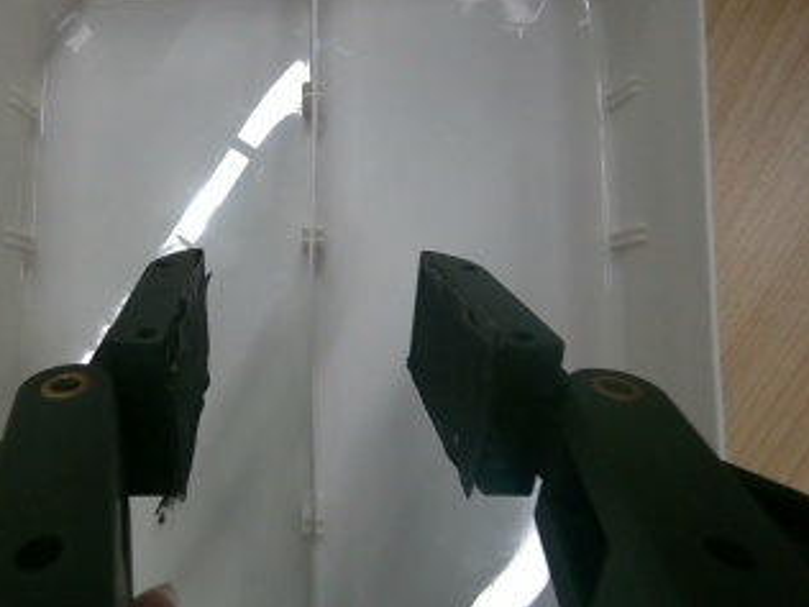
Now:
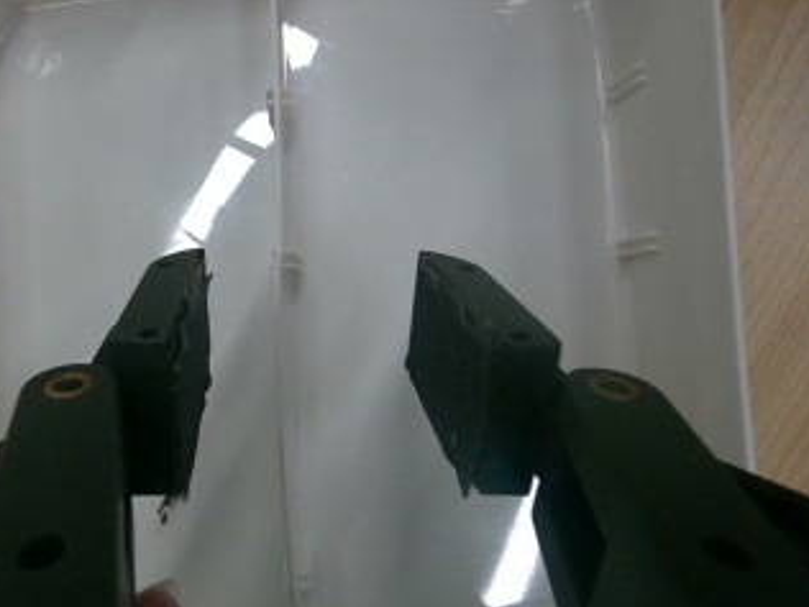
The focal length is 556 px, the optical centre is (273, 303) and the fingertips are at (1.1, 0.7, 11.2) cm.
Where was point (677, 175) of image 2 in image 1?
[664, 176]
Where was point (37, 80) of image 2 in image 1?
[90, 67]
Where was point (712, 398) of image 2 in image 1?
[689, 382]
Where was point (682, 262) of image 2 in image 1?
[667, 254]
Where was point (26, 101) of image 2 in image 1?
[79, 85]
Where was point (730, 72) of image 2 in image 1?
[713, 89]
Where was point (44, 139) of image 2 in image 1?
[95, 120]
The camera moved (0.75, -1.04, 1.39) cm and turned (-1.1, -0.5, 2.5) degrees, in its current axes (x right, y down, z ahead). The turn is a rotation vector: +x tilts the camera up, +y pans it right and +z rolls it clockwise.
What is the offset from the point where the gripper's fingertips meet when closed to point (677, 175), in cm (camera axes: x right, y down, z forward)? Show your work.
Same point in image 1: (664, 176)
Lens distortion: small
With the camera's turn undone = (664, 176) rotated by (1.1, 0.5, -2.5) degrees = (667, 147)
Shift in y = 147 - 175 = -28 px
Pixels from centre = 147 - 303 = -156 px
Depth = (focal length * move down - pixels from centre * move ahead) / shift = (556 * (-1.04) - (-156) * 1.39) / (-28) = (-578.24 - (-216.84)) / (-28) = -361.4 / (-28) = 12.9 cm
Right of the camera = (x - centre x) * depth / focal length = (677 - 273) * 12.9 / 556 = 9.4 cm
Down from the camera = (y - centre y) * depth / focal length = (175 - 303) * 12.9 / 556 = -3.0 cm
Offset = (right, down, depth) - fingertips = (9.4, -3.0, 12.9) - (1.1, 0.7, 11.2) = (8.3, -3.7, 1.7) cm
Would the fingertips close on that exact spot? no
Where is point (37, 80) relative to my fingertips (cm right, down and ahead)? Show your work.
Same point in image 1: (90, 67)
Lens distortion: small
With the camera's turn undone = (90, 67) rotated by (1.1, 0.5, -2.5) degrees = (83, 63)
Shift in x = 83 - 37 = 46 px
Pixels from centre = 83 - 273 = -190 px
Depth = (focal length * move right - pixels from centre * move ahead) / shift = (556 * 0.75 - (-190) * 1.39) / 46 = (417 - (-264.1)) / 46 = 681.1 / 46 = 14.8 cm
Right of the camera = (x - centre x) * depth / focal length = (37 - 273) * 14.8 / 556 = -6.3 cm
Down from the camera = (y - centre y) * depth / focal length = (80 - 303) * 14.8 / 556 = -5.9 cm
Offset = (right, down, depth) - fingertips = (-6.3, -5.9, 14.8) - (1.1, 0.7, 11.2) = (-7.4, -6.6, 3.6) cm
Would the fingertips close on that exact spot? no
